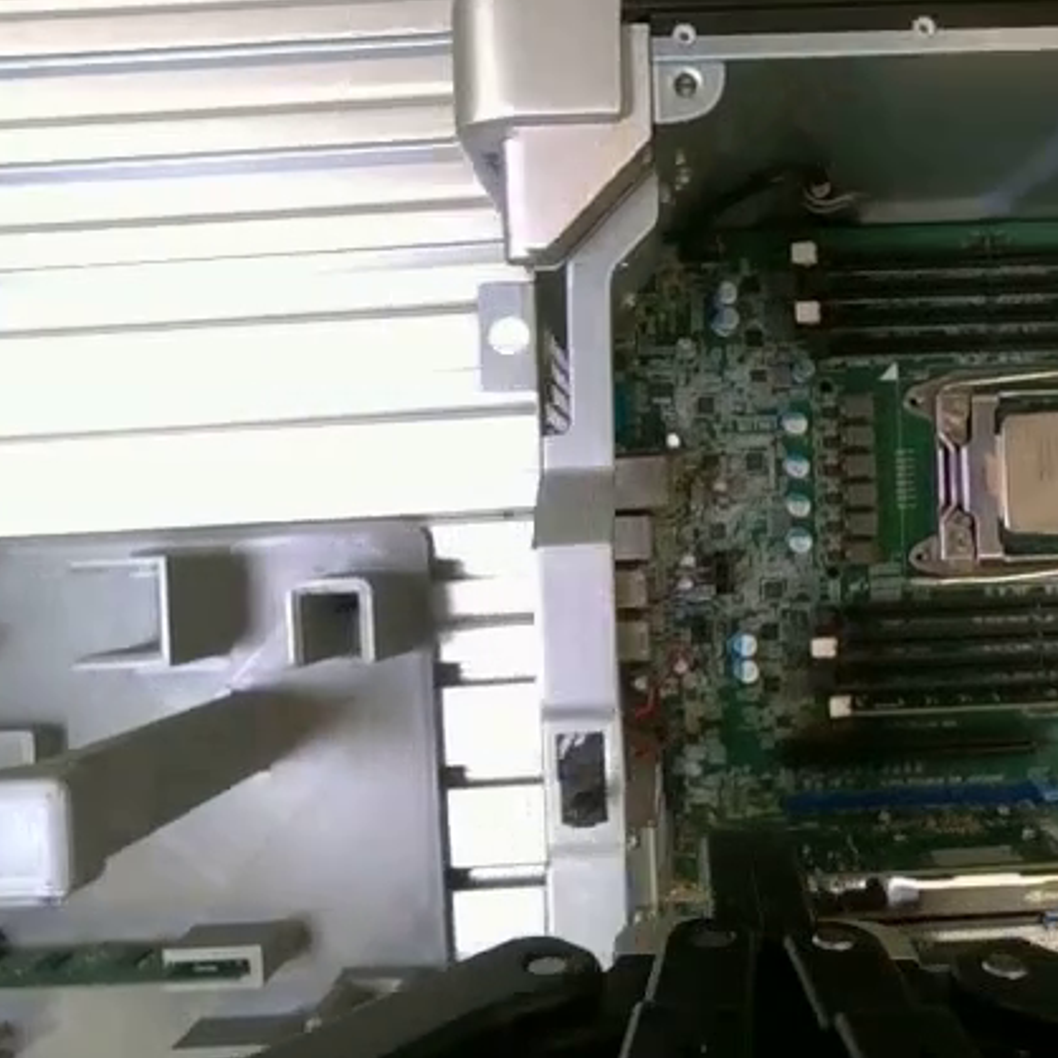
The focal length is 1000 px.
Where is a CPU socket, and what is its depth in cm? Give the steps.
Location: (1049, 472)
Edge pixels: (1044, 369), (1051, 577)
Apparent span = √((1051 − 1044)² + (577 − 369)²) = 208 px
Physical span ≈ 7.4 cm
Depth = focal length × physical span ÷ apparent span = 1000 × 7.4 ÷ 208 = 35.6 cm
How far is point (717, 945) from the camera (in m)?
0.107
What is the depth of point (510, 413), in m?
0.377
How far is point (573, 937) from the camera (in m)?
0.208
